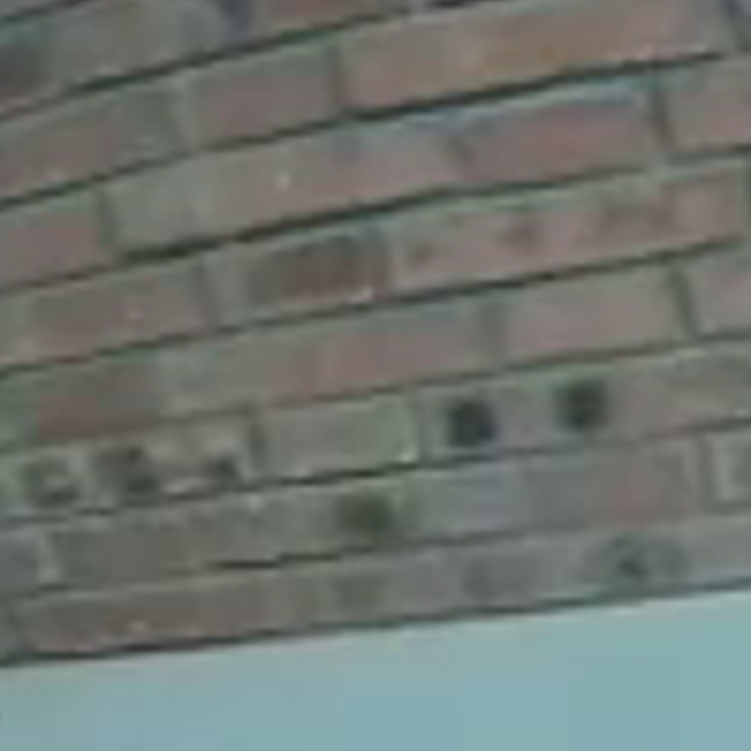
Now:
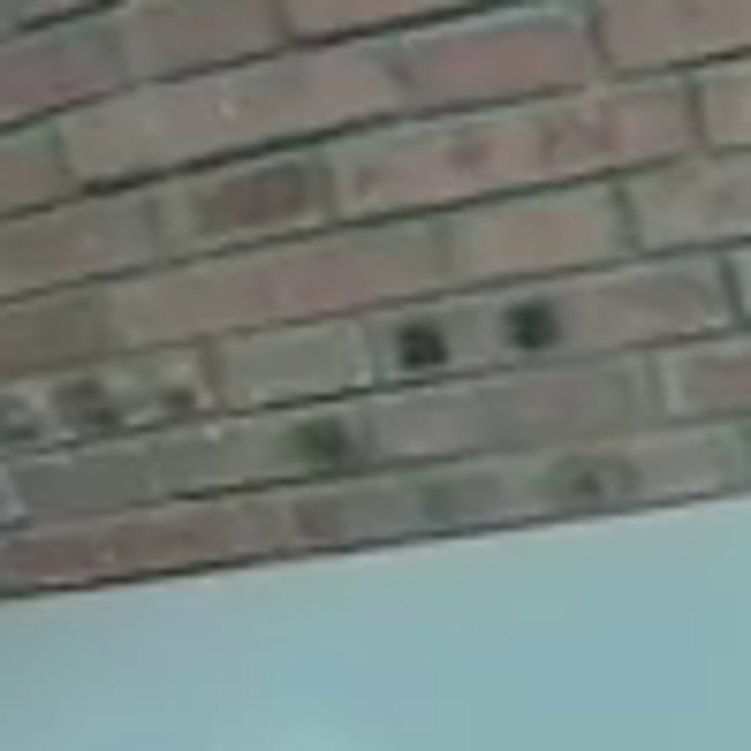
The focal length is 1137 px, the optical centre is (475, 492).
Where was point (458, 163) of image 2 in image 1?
[514, 240]
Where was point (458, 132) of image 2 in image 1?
[516, 210]
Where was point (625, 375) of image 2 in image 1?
[676, 458]
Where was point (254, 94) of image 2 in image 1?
[308, 165]
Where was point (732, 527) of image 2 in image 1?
out of view
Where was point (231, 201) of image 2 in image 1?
[280, 272]
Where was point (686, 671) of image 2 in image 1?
out of view
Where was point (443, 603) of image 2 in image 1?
[486, 685]
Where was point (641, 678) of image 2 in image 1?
out of view
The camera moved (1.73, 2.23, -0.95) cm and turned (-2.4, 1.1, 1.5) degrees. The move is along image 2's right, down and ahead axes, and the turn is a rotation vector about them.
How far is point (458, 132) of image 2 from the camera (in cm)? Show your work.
Match in image 1: (516, 210)
Lens distortion: too large to triangulate
Depth by eye ≈ 70.4 cm
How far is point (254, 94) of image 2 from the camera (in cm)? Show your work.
Match in image 1: (308, 165)
Lens distortion: too large to triangulate
Depth by eye ≈ 70.4 cm
